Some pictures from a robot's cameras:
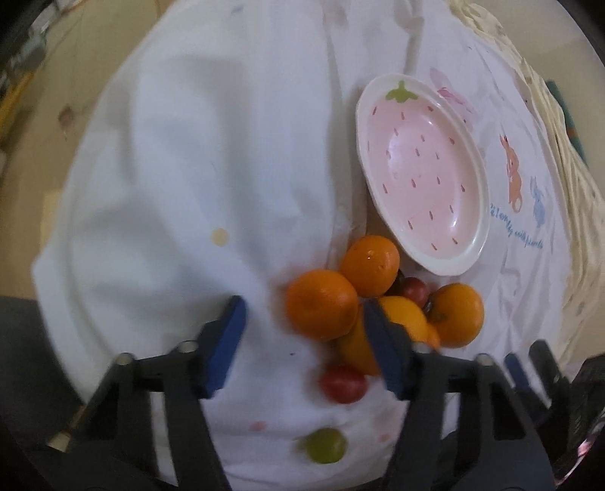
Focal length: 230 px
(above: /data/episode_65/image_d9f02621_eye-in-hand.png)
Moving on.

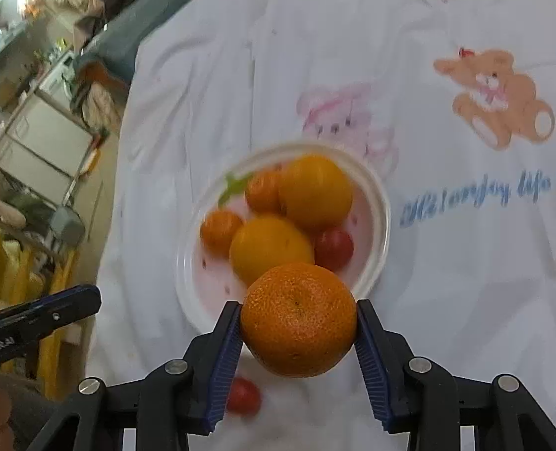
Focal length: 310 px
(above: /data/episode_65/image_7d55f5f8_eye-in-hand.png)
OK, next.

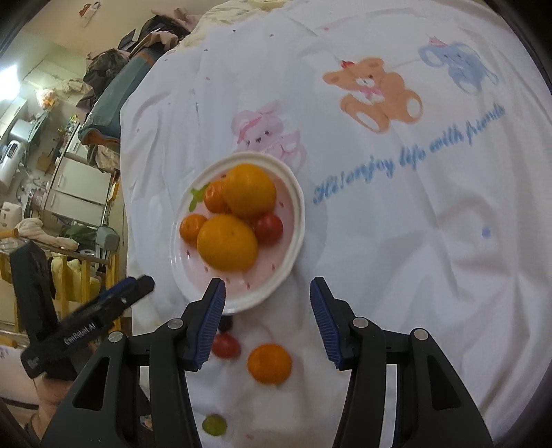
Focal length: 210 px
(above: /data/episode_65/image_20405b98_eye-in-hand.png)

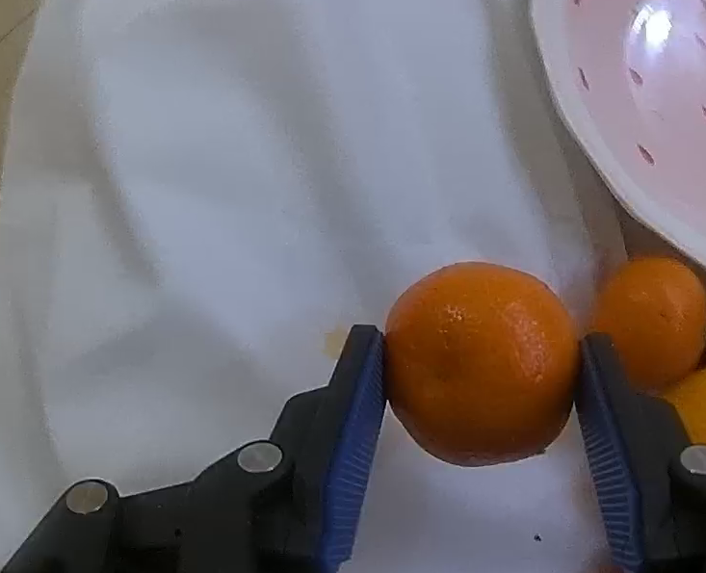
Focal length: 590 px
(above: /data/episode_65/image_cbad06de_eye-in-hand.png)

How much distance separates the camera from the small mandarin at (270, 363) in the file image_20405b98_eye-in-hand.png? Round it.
~0.17 m
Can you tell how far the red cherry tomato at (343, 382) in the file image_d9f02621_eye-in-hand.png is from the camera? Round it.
~0.14 m
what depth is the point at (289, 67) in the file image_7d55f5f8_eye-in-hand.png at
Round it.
~0.37 m
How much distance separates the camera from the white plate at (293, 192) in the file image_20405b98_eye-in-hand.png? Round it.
~0.21 m
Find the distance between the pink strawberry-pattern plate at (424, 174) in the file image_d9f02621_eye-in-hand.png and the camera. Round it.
~0.20 m
